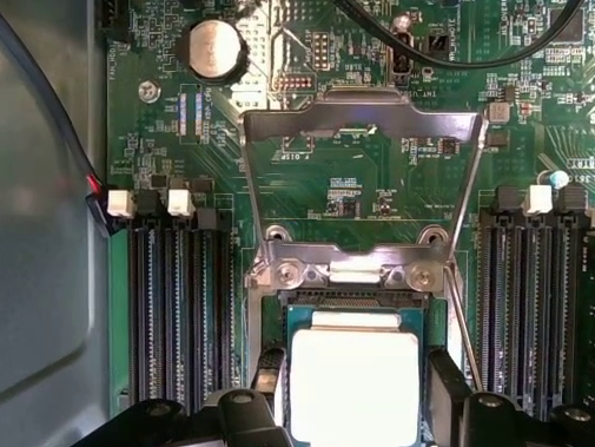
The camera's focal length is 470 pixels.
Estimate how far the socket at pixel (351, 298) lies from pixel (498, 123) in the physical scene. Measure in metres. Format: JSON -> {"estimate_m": 0.079}
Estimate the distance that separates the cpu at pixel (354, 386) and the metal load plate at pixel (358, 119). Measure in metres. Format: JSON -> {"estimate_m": 0.083}
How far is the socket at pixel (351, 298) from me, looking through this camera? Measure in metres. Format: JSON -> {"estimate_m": 0.160}
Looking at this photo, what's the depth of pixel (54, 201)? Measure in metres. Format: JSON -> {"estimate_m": 0.146}
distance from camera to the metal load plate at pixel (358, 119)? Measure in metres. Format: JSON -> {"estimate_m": 0.110}
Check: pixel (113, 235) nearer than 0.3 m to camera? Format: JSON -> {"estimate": true}
